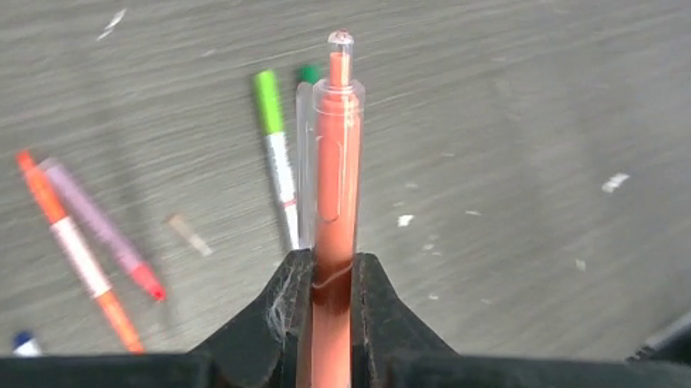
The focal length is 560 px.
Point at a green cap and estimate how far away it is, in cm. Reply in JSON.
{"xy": [265, 80], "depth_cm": 36.9}
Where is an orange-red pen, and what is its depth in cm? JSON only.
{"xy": [77, 249], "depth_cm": 31.5}
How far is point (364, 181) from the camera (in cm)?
40.6
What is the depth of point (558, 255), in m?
0.477
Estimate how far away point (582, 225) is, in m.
0.493
